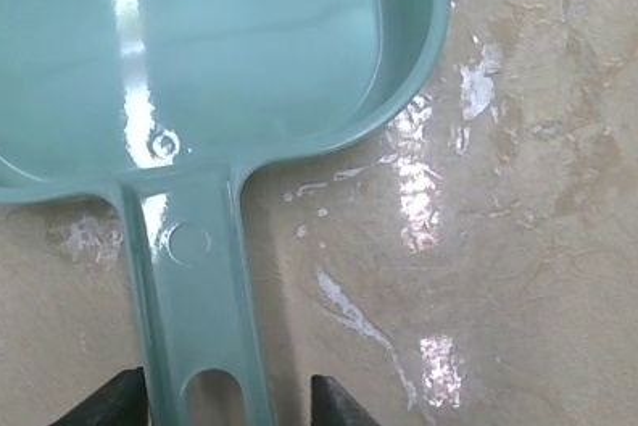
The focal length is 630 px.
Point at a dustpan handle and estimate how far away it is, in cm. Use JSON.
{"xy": [182, 218], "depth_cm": 14.5}
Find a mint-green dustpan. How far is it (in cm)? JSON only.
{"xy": [132, 50], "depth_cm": 17.2}
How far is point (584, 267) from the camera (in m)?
0.173
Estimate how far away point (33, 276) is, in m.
0.176
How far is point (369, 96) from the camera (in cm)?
17.0
